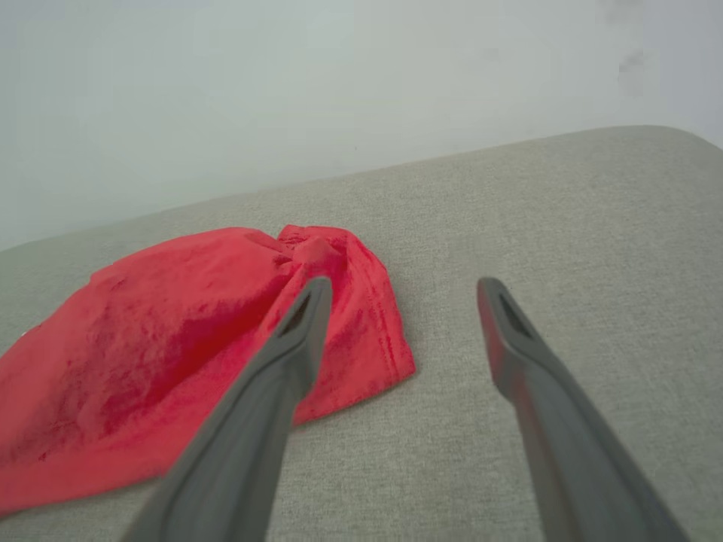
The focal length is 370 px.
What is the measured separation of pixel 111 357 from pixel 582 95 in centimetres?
65.5

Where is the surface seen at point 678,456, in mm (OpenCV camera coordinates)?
(156, 92, 161)

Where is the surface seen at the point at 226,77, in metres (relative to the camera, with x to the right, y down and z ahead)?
(-0.199, -0.287, 0.556)

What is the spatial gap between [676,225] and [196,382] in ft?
1.23

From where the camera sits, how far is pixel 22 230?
77.7 centimetres

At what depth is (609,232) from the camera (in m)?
0.27

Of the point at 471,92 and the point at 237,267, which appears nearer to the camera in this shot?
the point at 237,267

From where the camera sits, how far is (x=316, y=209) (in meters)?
0.41

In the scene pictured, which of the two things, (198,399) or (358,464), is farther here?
(198,399)

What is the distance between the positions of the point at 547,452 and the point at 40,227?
38.52 inches

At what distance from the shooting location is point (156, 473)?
22.1cm

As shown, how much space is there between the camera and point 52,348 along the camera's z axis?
24.6cm

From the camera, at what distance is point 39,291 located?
0.43 m

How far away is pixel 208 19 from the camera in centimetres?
50.8

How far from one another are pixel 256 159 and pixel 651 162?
562mm

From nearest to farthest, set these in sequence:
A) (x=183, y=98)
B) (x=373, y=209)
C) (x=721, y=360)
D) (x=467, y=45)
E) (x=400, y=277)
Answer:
(x=721, y=360)
(x=400, y=277)
(x=373, y=209)
(x=467, y=45)
(x=183, y=98)

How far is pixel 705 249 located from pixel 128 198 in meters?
0.83

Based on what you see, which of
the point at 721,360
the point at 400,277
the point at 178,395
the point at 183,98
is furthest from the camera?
the point at 183,98

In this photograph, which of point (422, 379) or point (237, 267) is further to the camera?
point (237, 267)

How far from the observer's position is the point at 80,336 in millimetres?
240

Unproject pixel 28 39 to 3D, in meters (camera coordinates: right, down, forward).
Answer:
(-0.480, -0.333, 0.542)

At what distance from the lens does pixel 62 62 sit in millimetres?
560
